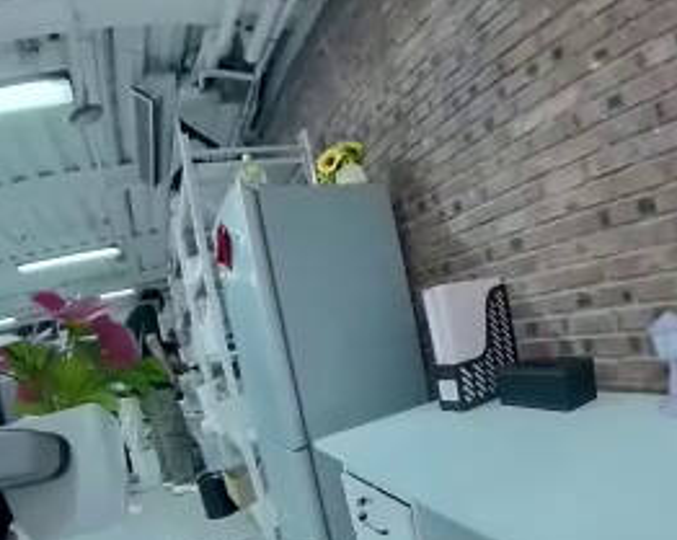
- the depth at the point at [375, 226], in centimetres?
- 138.8 centimetres.
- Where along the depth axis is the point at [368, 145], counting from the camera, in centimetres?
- 164.6 centimetres.
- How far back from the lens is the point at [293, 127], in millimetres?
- 2302 millimetres.
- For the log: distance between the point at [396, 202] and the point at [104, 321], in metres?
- 1.372 metres.
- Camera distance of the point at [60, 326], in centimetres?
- 21.7 centimetres.
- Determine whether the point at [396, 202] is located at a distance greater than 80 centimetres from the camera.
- Yes.
